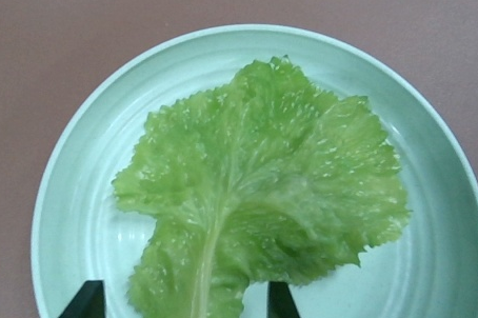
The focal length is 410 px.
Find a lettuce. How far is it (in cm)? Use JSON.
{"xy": [260, 189], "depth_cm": 18.2}
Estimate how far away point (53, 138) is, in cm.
21.6
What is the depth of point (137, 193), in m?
0.190
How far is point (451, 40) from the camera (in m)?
0.234
